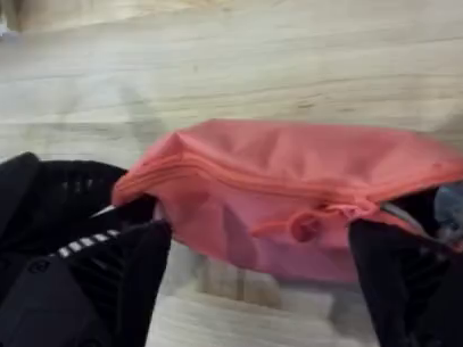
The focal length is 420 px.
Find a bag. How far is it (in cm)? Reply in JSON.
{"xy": [299, 199], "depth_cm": 21.3}
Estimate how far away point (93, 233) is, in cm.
24.9
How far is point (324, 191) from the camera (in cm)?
21.2
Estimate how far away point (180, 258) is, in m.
0.344
